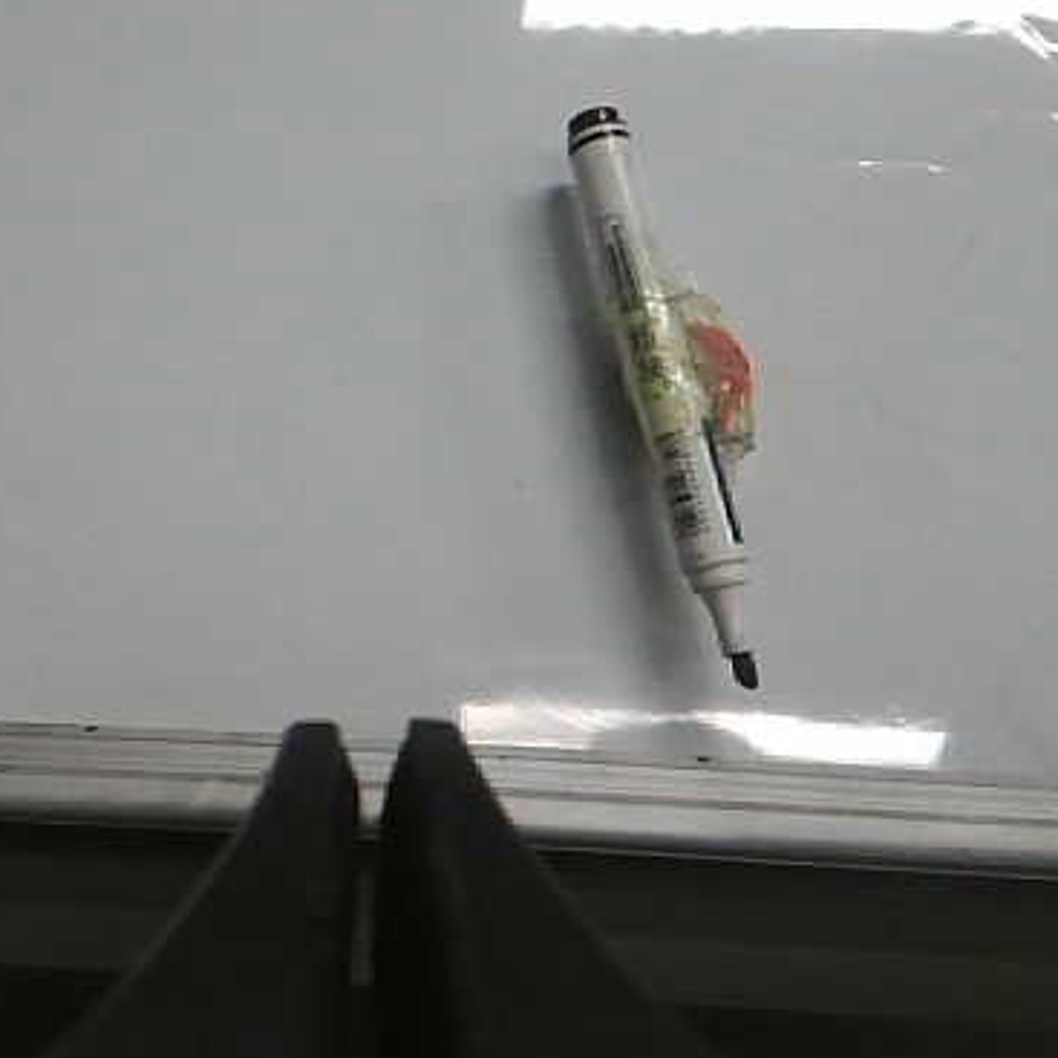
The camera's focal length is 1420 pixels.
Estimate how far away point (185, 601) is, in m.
0.327
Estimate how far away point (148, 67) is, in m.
0.362
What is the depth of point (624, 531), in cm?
33.2
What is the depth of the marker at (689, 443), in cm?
32.2
